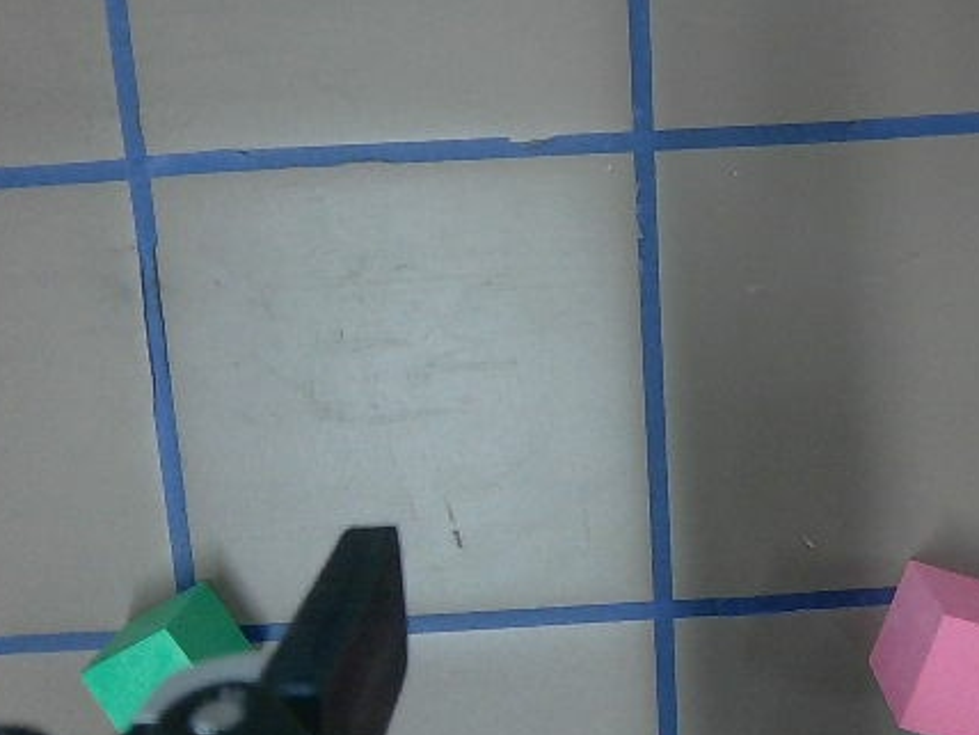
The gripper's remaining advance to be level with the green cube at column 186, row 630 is 30 centimeters.
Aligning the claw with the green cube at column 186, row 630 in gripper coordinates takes 23 centimeters to the left and 19 centimeters down.
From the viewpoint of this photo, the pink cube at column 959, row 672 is 49 centimeters away.
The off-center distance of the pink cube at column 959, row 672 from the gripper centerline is 13 centimeters to the right.
